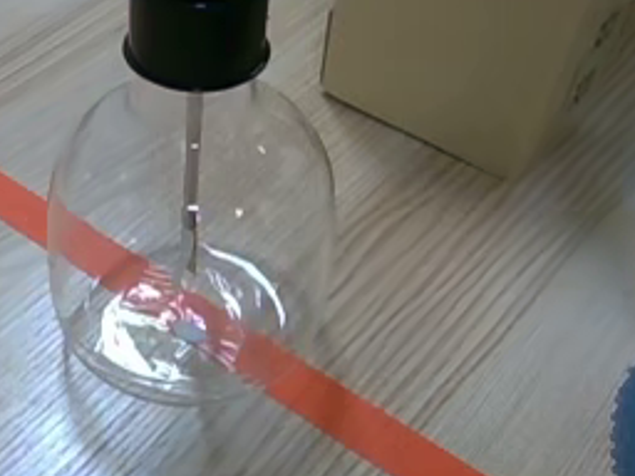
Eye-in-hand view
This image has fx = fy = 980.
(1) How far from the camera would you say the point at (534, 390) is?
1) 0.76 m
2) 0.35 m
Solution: 2) 0.35 m
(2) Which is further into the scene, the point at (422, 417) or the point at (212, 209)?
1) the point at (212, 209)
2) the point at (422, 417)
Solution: 2) the point at (422, 417)
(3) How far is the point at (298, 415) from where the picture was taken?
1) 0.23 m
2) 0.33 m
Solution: 2) 0.33 m
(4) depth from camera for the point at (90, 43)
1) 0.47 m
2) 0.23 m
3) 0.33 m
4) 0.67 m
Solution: 1) 0.47 m
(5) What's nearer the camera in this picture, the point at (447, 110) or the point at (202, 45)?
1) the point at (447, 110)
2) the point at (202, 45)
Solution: 2) the point at (202, 45)
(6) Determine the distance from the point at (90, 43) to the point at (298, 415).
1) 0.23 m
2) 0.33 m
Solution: 1) 0.23 m
